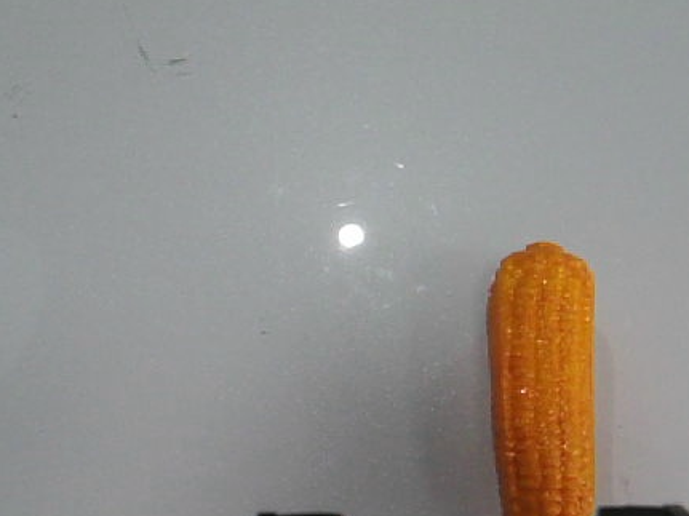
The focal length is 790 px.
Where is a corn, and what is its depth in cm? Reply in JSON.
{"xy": [541, 294], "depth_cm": 32.4}
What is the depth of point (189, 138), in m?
0.420
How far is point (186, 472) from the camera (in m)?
0.353
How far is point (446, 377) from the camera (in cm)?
36.1
